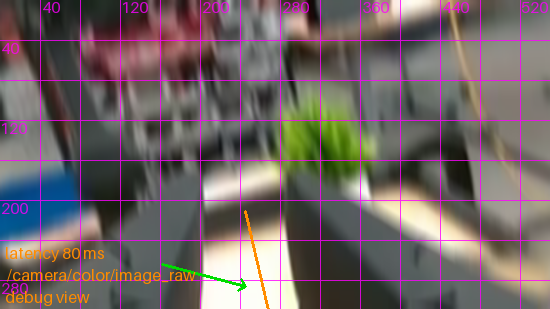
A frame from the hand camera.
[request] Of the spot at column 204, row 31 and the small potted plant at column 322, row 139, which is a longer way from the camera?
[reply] The spot at column 204, row 31
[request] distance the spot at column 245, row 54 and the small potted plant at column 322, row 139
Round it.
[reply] 6 ft
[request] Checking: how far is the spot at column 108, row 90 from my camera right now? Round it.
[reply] 8 ft
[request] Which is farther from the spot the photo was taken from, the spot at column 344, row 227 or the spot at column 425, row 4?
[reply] The spot at column 425, row 4
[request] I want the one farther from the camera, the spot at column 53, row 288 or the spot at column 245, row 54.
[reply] The spot at column 245, row 54
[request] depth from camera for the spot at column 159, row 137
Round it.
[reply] 8 ft
